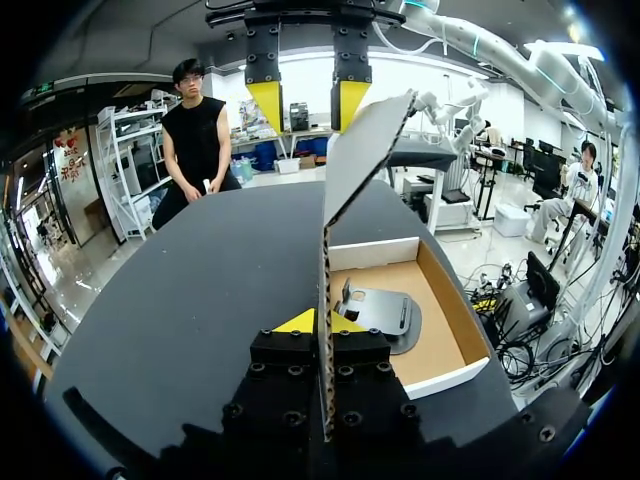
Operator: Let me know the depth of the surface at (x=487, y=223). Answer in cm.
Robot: 176
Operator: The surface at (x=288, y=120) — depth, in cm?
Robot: 411
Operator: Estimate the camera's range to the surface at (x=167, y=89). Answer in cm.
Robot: 264
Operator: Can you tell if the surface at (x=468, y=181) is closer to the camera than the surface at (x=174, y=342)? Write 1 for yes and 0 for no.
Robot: 0
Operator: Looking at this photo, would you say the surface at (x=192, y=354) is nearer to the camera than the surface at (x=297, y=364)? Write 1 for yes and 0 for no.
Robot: 0
